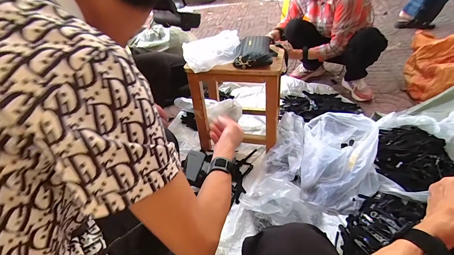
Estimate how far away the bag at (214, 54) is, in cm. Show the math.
Edge pixels: (183, 58), (239, 40)
Real size ≈ 20.3 cm
Size in the image = sqrt((239 - 183)^2 + (58 - 40)^2) = 59 px
Focal length ≈ 250 px
Distance = focal length * real size / size in the image = 250 * 20.3 / 59 = 86.0 cm
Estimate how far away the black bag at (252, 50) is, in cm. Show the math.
Edge pixels: (235, 54), (277, 54)
Real size ≈ 14.4 cm
Size in the image = 277 - 235 = 42 px
Distance = focal length * real size / size in the image = 250 * 14.4 / 42 = 85.7 cm
